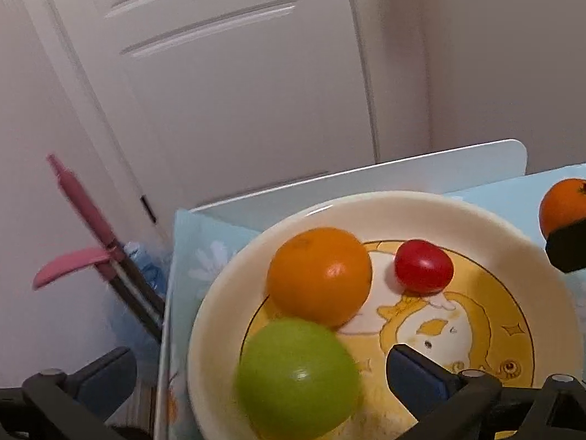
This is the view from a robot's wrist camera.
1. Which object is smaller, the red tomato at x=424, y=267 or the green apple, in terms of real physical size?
the red tomato
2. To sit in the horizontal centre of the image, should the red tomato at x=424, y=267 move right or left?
left
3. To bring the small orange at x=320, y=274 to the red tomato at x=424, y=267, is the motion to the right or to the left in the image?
right
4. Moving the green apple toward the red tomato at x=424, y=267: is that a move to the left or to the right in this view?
right
